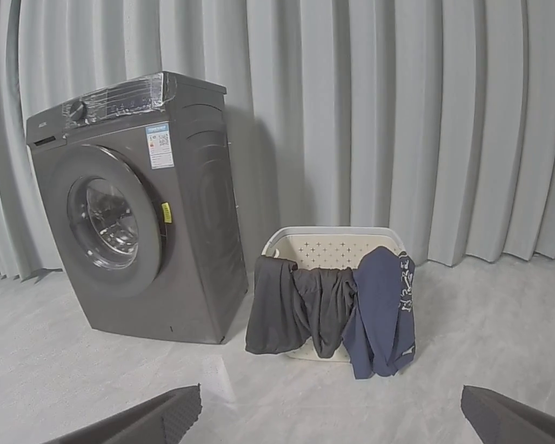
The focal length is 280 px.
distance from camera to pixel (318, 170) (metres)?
Its depth is about 1.192 m.
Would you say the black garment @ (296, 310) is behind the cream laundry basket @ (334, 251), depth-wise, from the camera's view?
No.
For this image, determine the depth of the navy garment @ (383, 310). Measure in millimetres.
Approximately 614 mm.
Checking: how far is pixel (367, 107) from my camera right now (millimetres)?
The camera is 1051 mm from pixel (367, 107).
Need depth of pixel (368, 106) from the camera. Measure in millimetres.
It's 1047 mm away.
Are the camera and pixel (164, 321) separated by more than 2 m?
No.
